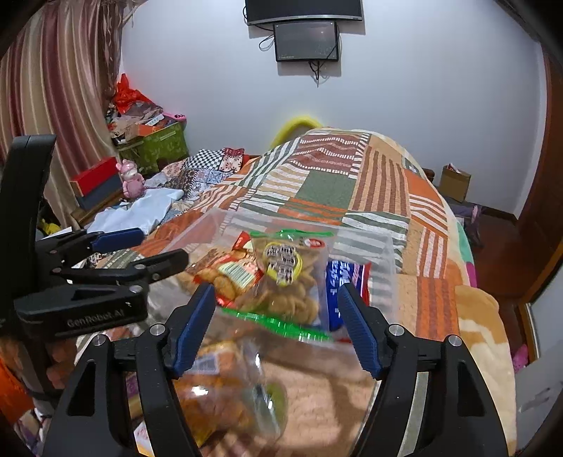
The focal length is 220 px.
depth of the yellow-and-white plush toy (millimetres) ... Not in view.
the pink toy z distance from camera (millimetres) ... 867
